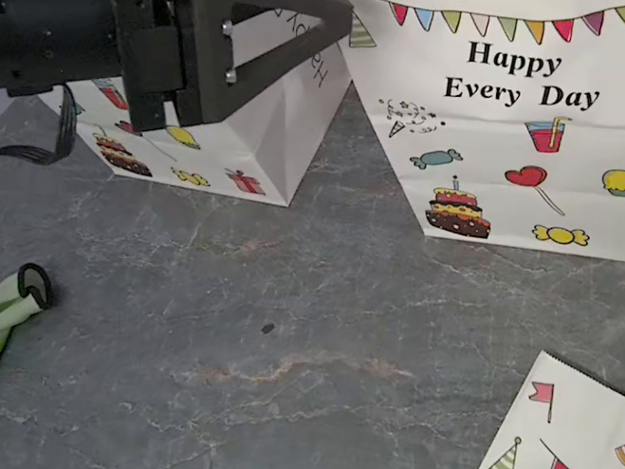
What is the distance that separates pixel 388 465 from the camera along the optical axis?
0.435 m

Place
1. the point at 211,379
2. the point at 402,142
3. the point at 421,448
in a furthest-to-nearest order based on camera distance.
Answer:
1. the point at 211,379
2. the point at 421,448
3. the point at 402,142

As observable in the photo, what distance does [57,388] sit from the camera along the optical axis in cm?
58.4

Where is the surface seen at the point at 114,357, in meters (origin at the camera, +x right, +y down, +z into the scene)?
(-0.150, 0.088, 0.574)

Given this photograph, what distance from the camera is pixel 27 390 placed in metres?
0.596

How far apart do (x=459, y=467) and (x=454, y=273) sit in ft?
0.419

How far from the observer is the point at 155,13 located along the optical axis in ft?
0.835

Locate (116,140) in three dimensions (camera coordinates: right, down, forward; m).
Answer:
(-0.165, -0.082, 0.612)

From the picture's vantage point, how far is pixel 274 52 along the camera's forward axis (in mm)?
281

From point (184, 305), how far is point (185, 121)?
1.019ft

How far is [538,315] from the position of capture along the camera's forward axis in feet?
1.422

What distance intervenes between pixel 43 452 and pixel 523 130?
1.426ft

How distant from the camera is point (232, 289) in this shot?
559 millimetres

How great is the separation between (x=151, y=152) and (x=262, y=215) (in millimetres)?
110

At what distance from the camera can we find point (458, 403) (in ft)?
1.418

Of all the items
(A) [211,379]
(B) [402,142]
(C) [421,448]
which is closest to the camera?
(B) [402,142]

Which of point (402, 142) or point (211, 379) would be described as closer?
point (402, 142)

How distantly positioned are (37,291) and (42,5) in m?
0.416

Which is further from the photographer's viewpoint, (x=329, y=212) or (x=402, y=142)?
(x=329, y=212)

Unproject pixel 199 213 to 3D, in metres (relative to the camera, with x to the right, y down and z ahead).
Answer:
(-0.094, -0.022, 0.617)

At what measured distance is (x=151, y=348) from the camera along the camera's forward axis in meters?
0.563

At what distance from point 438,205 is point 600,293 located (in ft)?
0.417
